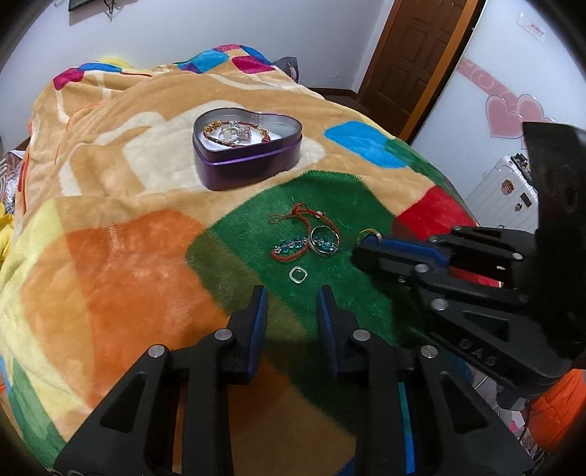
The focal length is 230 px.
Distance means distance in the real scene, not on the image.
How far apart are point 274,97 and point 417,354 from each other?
334mm

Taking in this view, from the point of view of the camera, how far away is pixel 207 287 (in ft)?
0.35

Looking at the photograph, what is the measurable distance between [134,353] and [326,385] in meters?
0.09

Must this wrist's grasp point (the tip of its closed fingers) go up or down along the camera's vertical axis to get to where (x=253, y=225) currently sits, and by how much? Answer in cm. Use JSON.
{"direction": "up", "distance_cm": 4.2}

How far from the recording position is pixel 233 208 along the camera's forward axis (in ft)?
0.52

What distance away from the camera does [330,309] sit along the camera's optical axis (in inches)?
3.78

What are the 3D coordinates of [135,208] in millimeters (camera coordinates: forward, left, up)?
(132, 113, 20)

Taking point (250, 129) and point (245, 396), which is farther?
point (250, 129)

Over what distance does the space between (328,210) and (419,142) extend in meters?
1.19

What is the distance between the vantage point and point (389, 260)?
121 millimetres

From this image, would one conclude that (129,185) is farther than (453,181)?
No

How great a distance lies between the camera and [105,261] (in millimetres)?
96

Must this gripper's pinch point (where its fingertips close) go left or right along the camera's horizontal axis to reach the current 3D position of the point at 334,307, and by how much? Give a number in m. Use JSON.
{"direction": "right", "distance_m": 0.019}

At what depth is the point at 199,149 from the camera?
5.85 inches

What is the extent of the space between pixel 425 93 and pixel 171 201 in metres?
1.21

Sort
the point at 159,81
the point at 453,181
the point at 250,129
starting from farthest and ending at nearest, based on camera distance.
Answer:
the point at 453,181, the point at 159,81, the point at 250,129

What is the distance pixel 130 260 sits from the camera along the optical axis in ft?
0.34

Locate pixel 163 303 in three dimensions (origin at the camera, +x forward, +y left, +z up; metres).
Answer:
(0.086, 0.059, -0.030)

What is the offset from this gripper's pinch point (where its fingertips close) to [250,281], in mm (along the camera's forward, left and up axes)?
(-7, 24, 9)

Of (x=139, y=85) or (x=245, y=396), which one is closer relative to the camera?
(x=245, y=396)

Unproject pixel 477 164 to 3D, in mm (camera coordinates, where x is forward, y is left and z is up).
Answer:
(766, -879, 342)

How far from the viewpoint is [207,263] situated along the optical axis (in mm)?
122

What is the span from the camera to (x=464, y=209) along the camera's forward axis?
0.22 m

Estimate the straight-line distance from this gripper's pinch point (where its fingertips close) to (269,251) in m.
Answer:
0.03

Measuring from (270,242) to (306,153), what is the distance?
0.369 ft

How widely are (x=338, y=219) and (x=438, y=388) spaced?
0.432 feet

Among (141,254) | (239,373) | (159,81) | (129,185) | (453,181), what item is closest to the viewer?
(239,373)
